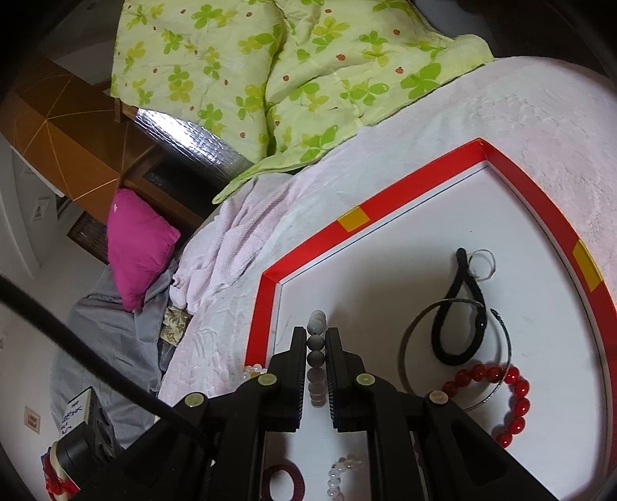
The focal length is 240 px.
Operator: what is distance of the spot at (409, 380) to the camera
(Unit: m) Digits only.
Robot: 0.120
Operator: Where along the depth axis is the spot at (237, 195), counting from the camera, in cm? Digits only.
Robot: 44.9
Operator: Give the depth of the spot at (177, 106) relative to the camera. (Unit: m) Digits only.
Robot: 0.562
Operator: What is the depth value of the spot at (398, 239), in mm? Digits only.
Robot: 181
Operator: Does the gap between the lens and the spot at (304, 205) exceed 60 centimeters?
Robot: nope
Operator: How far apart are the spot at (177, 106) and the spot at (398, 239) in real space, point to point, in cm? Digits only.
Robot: 84.9
